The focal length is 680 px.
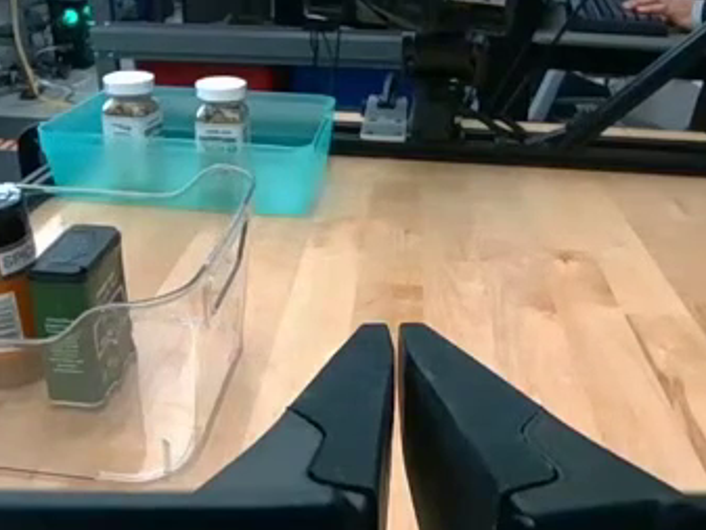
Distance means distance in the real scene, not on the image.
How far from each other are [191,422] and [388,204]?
36.3 cm

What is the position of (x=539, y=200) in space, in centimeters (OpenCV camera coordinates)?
(18.1, -6.4, 66.9)

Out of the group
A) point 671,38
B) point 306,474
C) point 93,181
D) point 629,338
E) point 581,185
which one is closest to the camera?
point 306,474

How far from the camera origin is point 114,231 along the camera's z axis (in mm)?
370

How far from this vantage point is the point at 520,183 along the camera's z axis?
2.325ft

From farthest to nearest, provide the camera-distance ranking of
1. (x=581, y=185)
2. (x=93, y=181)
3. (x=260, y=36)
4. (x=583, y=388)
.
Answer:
(x=260, y=36)
(x=581, y=185)
(x=93, y=181)
(x=583, y=388)

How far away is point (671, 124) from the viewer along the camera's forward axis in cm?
86.4

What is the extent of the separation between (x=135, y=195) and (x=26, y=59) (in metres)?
4.344

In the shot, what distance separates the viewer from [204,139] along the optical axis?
597mm

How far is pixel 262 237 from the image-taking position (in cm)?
57.5

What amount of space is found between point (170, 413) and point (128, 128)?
365 mm

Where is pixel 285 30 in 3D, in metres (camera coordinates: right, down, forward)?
(-0.231, -0.805, 2.300)

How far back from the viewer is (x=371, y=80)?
236.8 centimetres

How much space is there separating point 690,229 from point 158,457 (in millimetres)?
507

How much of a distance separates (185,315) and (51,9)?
513.7 cm

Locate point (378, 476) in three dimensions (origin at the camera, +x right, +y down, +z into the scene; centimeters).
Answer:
(0.2, 2.1, 6.9)

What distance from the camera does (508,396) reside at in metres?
0.079

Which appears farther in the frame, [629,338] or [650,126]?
[650,126]

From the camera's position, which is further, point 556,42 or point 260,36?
point 260,36

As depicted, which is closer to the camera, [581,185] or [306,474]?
[306,474]

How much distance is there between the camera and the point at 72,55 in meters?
4.648

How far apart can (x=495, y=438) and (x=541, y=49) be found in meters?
1.188

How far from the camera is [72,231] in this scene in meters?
0.365
